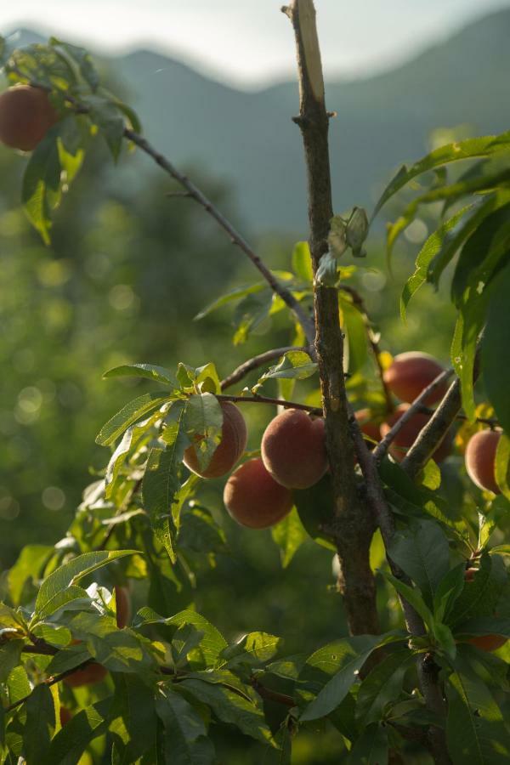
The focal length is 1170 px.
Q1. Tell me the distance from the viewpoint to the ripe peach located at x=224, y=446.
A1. 955 mm

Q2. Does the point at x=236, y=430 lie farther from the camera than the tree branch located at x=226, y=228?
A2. no

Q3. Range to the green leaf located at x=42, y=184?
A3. 1143 mm

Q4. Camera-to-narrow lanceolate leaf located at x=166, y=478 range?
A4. 856 mm

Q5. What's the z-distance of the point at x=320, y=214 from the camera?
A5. 851 mm

